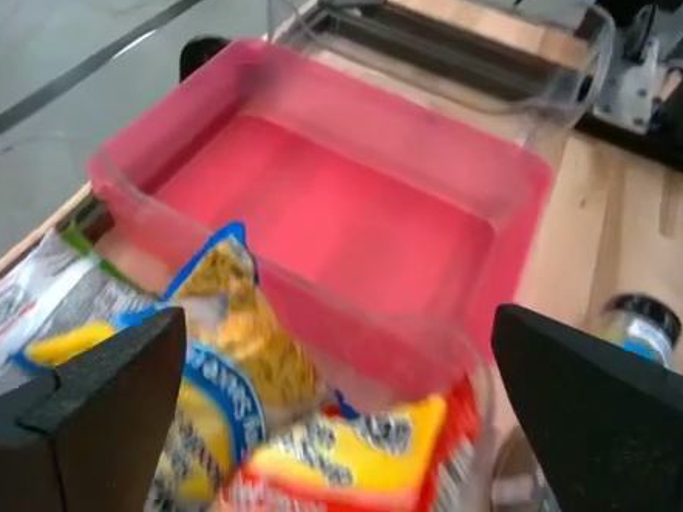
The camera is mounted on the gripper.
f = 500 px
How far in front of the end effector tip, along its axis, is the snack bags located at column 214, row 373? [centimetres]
Approximately 7.9 cm.
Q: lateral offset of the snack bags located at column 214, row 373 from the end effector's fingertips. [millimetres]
44 mm to the left.
